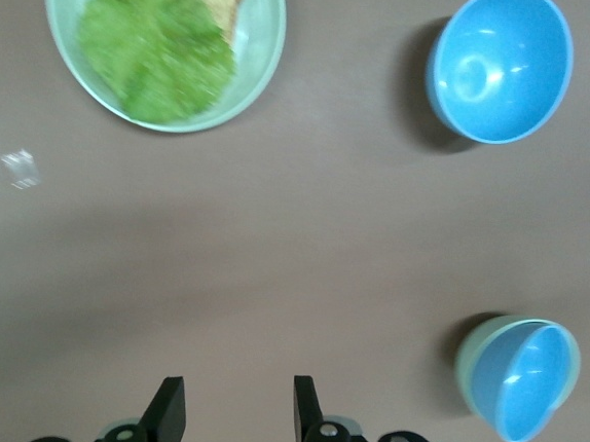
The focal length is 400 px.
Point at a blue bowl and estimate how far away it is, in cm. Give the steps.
Position in the image: (524, 396)
Edges: (477, 412), (558, 325)
Size in pixels = √((558 - 477)² + (412 - 325)²) = 119 px
Real size ≈ 12.5 cm
Distance from the camera = focal length × real size / size in pixels = 400 × 12.5 / 119 = 42.0 cm
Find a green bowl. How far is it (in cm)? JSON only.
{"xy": [259, 37], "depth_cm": 37.0}
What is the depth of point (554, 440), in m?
0.540
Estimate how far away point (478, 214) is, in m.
0.448
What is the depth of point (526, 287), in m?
0.477
